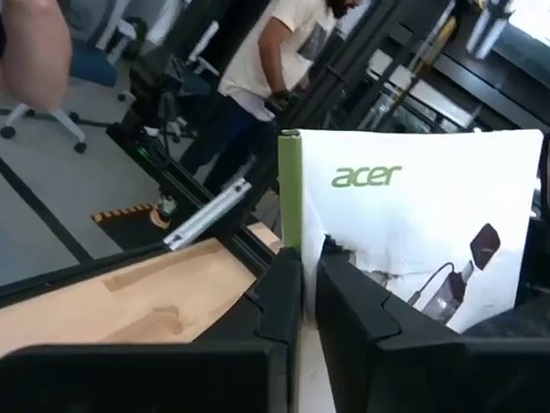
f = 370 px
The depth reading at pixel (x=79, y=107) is 2.74m.
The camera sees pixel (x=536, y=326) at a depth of 0.12m.
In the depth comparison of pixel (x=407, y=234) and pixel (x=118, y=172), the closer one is pixel (x=407, y=234).
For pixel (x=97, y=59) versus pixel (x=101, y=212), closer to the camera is pixel (x=101, y=212).
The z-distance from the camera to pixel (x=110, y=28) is 2.48m.
